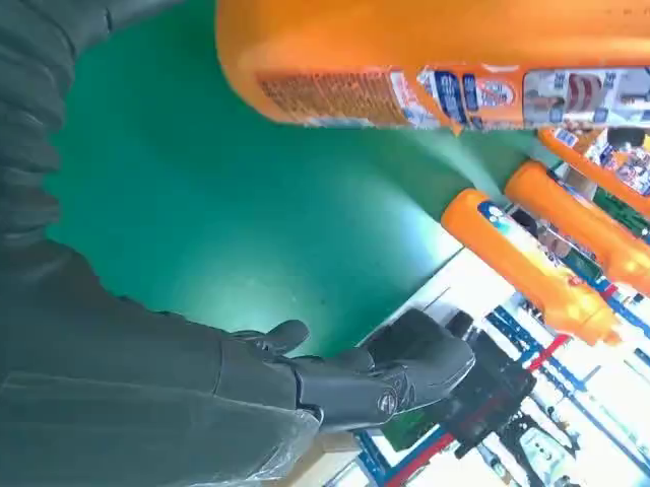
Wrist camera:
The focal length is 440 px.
How much more depth does pixel column 426, row 438 have than pixel column 556, row 179?
(A) 165.6 centimetres (B) 79.2 centimetres
A
Estimate the real-world distance between pixel column 200, row 20 and pixel column 450, row 138.
(A) 15.7 centimetres (B) 32.9 centimetres
B
Hey, which is nearer the camera, pixel column 417, row 434 or pixel column 589, row 145?
(A) pixel column 417, row 434 (B) pixel column 589, row 145
B
the camera and pixel column 200, row 20 more than 47 centimetres apart?
(A) Yes (B) No
B
Estimate how far from the lens pixel column 450, row 138 is.
(A) 90.6 centimetres (B) 15.5 centimetres (C) 27.9 centimetres (D) 50.3 centimetres
D
